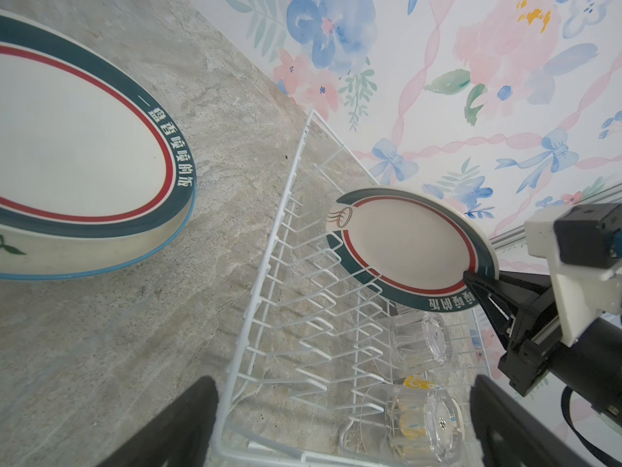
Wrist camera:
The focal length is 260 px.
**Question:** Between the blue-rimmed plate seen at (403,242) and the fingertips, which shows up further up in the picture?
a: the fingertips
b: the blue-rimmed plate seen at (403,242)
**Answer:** b

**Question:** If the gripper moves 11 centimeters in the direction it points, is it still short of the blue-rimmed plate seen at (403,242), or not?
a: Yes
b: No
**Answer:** a

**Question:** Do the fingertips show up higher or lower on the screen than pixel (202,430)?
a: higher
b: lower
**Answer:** a

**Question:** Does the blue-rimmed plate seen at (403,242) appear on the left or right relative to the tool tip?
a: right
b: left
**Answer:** a

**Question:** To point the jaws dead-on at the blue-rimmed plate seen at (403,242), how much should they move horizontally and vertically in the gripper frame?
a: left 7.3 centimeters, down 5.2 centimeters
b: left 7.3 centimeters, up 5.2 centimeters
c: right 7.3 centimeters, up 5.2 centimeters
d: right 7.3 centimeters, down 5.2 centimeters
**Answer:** d

